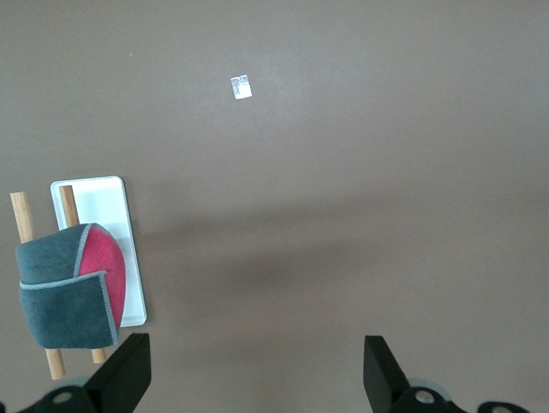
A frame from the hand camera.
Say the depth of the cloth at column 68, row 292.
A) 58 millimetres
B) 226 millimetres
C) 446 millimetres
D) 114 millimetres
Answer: C) 446 millimetres
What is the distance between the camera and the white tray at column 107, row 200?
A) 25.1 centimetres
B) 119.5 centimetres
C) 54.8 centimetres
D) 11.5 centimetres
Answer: C) 54.8 centimetres
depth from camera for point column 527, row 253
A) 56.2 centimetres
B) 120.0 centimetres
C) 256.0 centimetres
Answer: A) 56.2 centimetres
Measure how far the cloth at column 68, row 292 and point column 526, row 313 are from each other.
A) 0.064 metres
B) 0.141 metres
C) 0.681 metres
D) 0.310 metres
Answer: C) 0.681 metres
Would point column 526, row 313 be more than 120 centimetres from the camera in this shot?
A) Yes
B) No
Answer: B) No
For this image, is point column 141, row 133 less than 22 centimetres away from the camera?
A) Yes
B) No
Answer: B) No
